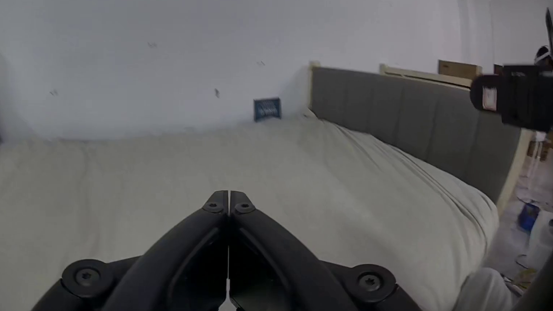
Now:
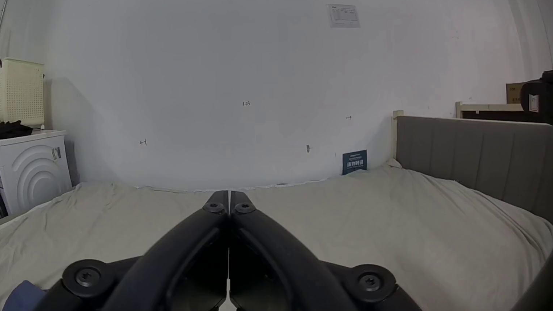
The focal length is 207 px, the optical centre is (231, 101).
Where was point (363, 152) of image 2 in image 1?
[277, 101]
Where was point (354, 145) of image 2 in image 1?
[266, 92]
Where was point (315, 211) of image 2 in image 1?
[215, 154]
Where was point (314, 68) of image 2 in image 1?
[226, 12]
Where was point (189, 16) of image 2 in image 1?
out of view
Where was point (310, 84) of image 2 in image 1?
[220, 27]
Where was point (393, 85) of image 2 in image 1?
[312, 37]
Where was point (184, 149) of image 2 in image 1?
[92, 95]
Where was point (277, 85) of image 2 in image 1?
[185, 27]
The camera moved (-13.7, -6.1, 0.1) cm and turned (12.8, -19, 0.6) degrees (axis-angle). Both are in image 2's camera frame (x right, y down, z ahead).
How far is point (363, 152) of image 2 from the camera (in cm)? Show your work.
Same point in image 1: (277, 101)
Lens distortion: too large to triangulate
Depth by eye: about 109.9 cm
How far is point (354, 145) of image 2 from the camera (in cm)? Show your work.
Same point in image 1: (266, 92)
Lens distortion: too large to triangulate
Depth by eye: about 110.7 cm
